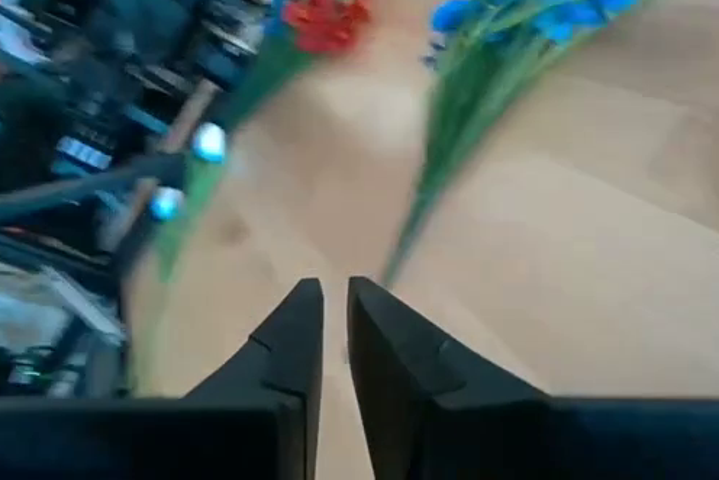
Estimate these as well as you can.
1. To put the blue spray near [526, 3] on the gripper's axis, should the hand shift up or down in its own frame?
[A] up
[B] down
A
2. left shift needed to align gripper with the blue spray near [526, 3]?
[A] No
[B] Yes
A
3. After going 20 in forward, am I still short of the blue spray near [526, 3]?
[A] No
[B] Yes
A
